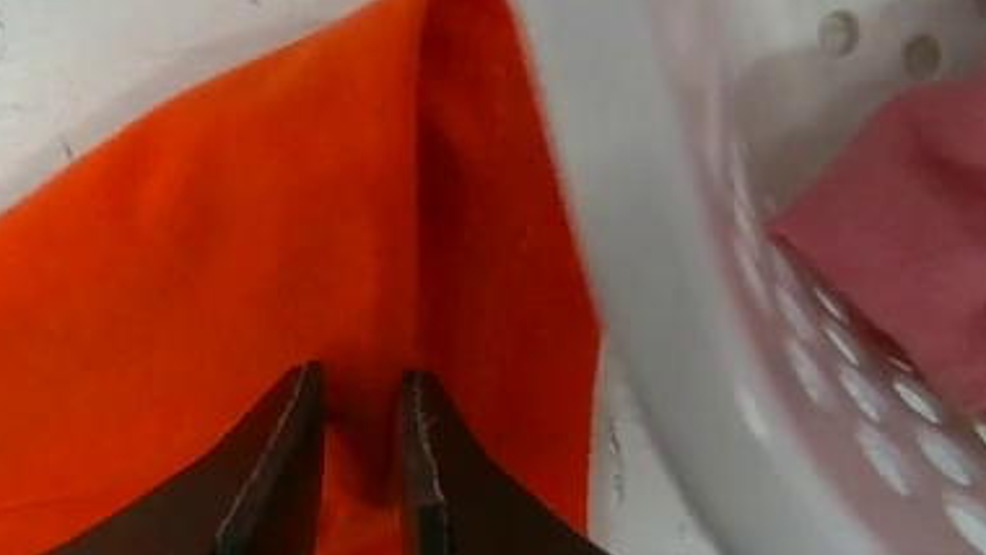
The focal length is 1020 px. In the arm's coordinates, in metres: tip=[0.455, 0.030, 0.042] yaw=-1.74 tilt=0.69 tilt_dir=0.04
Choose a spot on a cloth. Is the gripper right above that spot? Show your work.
Cloth: pixel (341, 203)
Spot straight below the gripper: (360, 395)
Offset right in the picture ≈ -0.002 m
Offset up in the picture ≈ 0.029 m
Picture right, in the arm's axes = (cos(yaw), sin(yaw)) = (cos(-1.74), sin(-1.74)) = (-0.168, -0.986)
Picture up, in the arm's axes = (-sin(yaw), cos(yaw)) = (0.986, -0.168)
Move = offset right * picture right + offset up * picture up = -0.002 * (-0.168, -0.986) + 0.029 * (0.986, -0.168) = (0.029, -0.003) m
Target = tip + move = (0.455, 0.030) + (0.029, -0.003) = (0.484, 0.027) m
Distance to move = sqrt(0.029^2 + (-0.003)^2) = 0.029 m
Lined up (within 0.02 m)? 0.029 >= 0.02, so no
